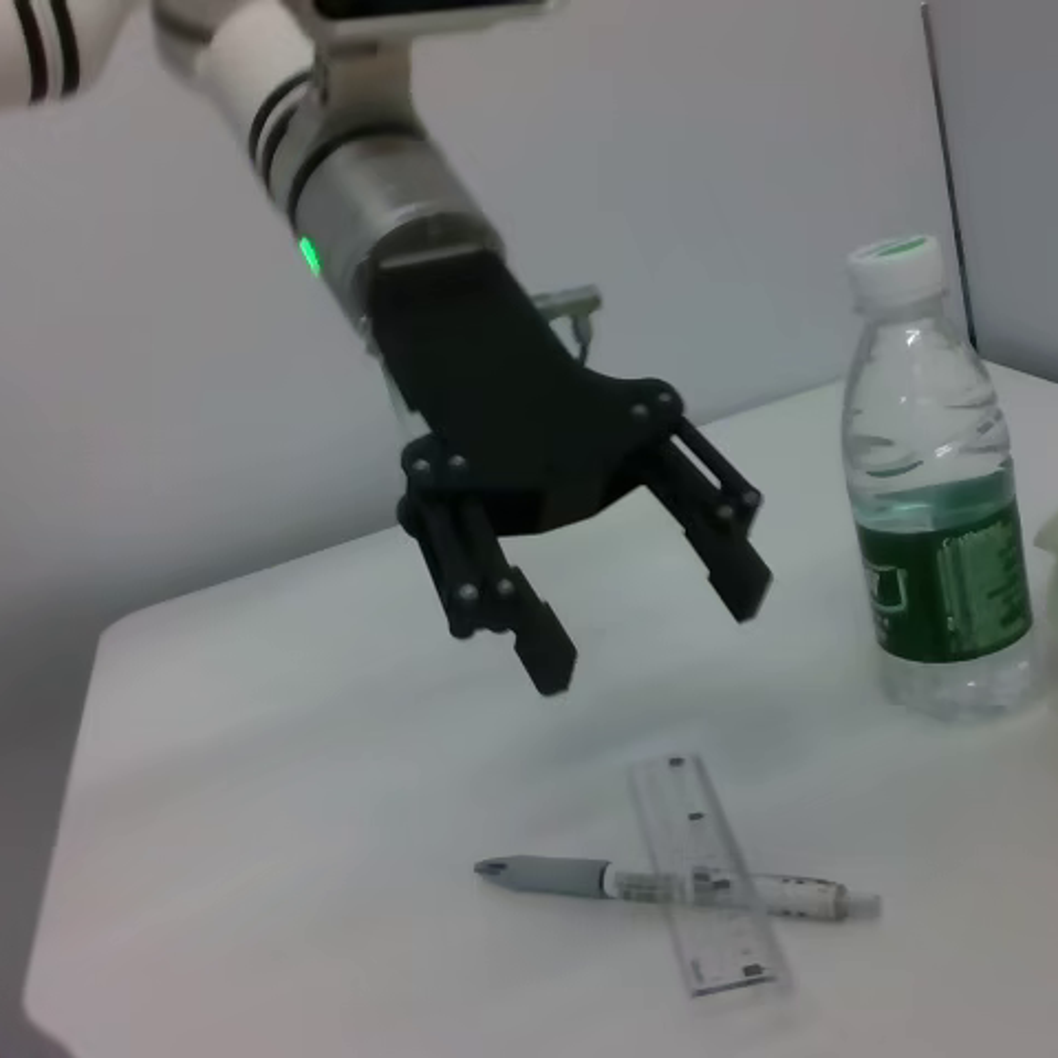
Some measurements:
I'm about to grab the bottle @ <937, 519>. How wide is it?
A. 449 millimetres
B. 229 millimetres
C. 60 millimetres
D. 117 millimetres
C.
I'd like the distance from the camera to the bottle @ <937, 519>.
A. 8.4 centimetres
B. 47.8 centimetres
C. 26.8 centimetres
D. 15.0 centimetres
B.
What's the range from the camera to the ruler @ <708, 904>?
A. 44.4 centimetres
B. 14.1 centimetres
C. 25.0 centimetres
A.
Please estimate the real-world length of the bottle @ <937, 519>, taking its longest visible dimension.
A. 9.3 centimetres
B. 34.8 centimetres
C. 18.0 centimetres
C.
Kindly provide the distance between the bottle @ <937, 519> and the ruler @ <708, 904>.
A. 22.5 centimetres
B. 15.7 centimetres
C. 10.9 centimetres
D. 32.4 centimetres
B.
